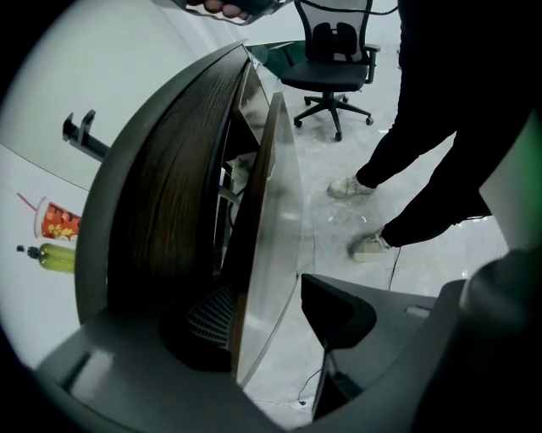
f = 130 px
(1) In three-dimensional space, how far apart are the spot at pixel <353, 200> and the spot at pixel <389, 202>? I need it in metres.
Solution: About 0.233 m
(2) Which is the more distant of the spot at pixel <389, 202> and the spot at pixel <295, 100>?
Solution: The spot at pixel <295, 100>
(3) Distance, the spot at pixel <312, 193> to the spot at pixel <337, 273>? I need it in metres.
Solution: About 0.483 m
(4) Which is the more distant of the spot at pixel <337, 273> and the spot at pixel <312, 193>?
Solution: The spot at pixel <312, 193>
